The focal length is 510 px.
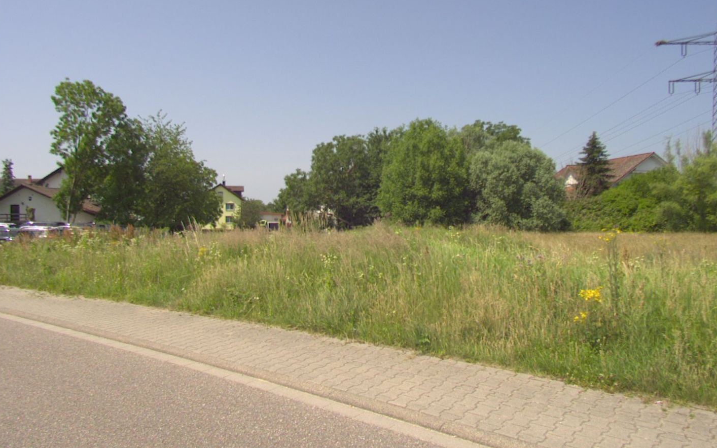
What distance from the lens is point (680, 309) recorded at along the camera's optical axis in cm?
529

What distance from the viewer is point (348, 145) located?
53.0 m

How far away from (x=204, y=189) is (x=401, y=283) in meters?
64.3

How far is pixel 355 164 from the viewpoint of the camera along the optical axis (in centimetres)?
5914

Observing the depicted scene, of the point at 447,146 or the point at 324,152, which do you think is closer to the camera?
the point at 447,146

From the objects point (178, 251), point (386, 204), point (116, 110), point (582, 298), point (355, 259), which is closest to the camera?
point (582, 298)

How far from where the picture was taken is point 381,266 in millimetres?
7443

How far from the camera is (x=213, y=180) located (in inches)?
2648

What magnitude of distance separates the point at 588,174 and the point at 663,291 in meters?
61.9

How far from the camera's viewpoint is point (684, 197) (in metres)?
49.9

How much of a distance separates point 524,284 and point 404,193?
3899 cm

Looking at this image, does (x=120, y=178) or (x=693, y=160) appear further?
(x=120, y=178)

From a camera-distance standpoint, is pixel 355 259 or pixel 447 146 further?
pixel 447 146

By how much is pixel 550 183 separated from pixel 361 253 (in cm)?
4149

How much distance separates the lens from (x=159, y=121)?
2226 inches

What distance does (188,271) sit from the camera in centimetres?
854

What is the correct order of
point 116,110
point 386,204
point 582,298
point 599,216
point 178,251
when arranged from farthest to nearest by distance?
point 599,216 → point 116,110 → point 386,204 → point 178,251 → point 582,298

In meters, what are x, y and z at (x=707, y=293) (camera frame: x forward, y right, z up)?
(5.42, 3.59, -0.69)

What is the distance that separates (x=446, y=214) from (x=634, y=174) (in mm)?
30792

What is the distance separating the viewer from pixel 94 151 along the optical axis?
50.8m

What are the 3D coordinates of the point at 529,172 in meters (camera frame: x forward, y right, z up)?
(45.95, 15.19, 4.55)

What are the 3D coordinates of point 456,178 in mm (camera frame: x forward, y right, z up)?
(45796, 8760, 3979)

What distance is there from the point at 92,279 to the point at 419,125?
4293cm
